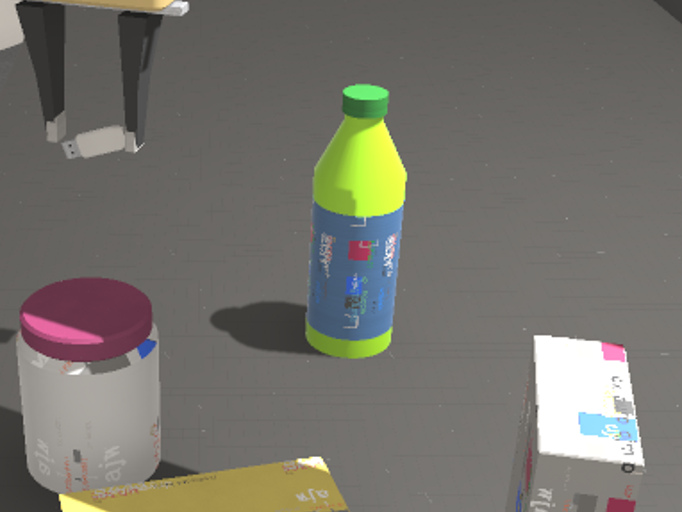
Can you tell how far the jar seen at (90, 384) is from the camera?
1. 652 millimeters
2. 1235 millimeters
1. 652 millimeters
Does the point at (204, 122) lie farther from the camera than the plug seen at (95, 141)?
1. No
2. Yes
2. Yes
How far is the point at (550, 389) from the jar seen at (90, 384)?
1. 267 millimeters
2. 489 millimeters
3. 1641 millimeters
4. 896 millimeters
1. 267 millimeters
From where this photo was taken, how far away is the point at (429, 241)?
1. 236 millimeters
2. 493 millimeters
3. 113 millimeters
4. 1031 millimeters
4. 1031 millimeters
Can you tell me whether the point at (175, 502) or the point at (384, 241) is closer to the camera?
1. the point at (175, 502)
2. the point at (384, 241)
1. the point at (175, 502)
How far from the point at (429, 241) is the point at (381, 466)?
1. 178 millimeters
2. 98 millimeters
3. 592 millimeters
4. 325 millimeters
4. 325 millimeters
